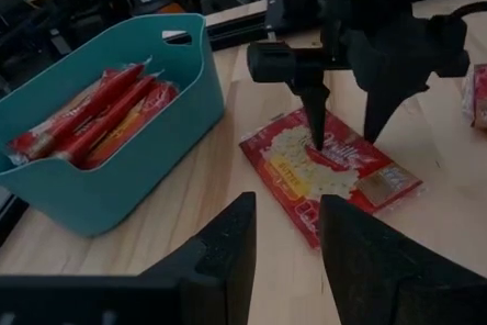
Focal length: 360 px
Q1. For the bag at pixel (325, 172), the stationary target, which direction must the tub at pixel (105, 172) be moved horizontally in the image?
A1. Right.

Q2. Is the tub at pixel (105, 172) more than 100 mm wide?
A2. Yes.

